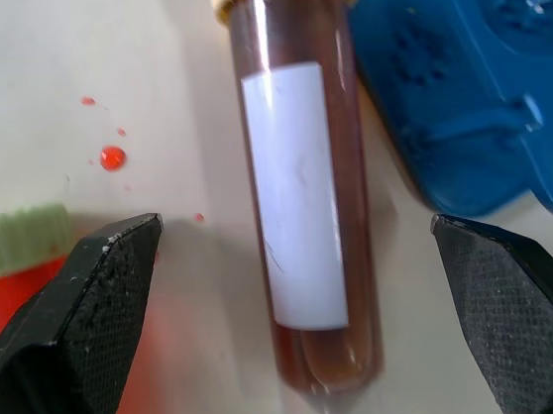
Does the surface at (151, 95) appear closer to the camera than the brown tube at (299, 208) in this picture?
No

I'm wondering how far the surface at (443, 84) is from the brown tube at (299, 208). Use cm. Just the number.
5.2

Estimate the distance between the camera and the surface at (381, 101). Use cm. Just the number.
10.9

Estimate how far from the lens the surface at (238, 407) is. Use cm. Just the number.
11.4

